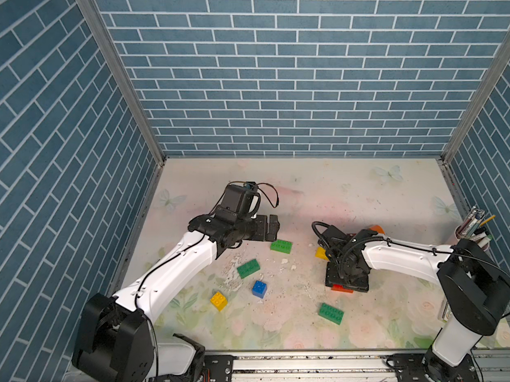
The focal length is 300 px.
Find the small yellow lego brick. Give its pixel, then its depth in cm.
(220, 302), 83.3 cm
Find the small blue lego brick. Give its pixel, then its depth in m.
(259, 288), 0.856 m
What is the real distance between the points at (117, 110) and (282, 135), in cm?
56.8
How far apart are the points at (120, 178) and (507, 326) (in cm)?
124.4
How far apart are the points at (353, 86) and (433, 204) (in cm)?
51.3
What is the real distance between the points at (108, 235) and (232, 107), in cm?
58.1
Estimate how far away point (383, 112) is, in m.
1.11
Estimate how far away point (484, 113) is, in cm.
104.8
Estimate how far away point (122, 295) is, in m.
0.44
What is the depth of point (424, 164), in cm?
122.7
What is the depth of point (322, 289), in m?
0.89
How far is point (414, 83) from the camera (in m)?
1.02
